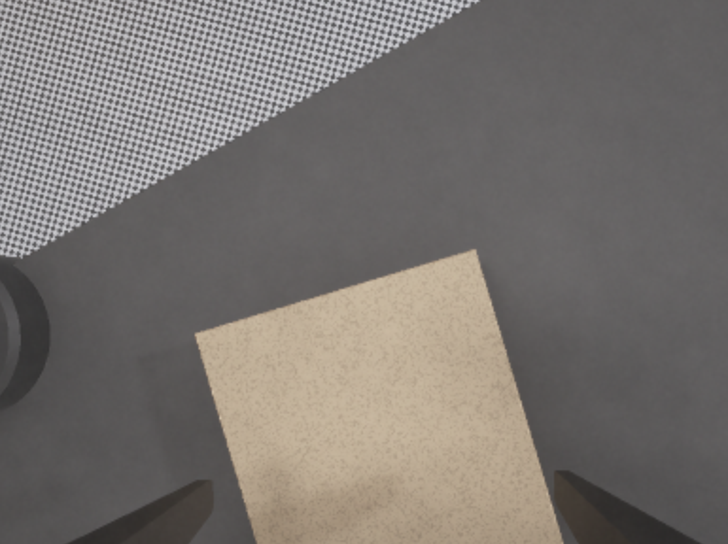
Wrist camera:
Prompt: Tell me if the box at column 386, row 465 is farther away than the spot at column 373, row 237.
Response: No

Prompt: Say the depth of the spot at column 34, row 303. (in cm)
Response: Approx. 25.4 cm

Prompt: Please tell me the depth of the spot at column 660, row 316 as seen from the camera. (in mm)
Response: Approx. 204 mm

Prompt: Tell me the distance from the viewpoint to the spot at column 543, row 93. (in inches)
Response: Approx. 8.8 in

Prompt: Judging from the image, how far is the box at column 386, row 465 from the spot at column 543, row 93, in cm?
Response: Approx. 19.8 cm

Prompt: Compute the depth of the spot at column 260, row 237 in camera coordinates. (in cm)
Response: Approx. 24.2 cm

